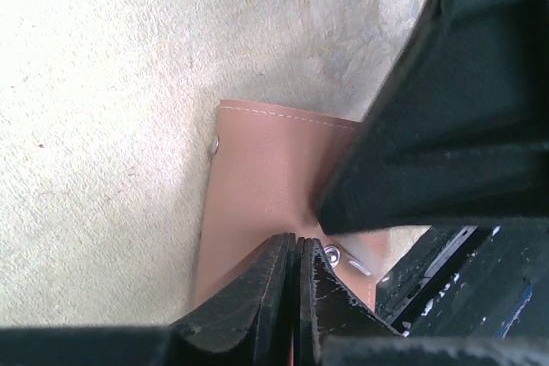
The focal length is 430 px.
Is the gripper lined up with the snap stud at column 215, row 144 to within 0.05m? yep
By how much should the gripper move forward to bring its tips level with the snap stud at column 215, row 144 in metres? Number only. 0.028
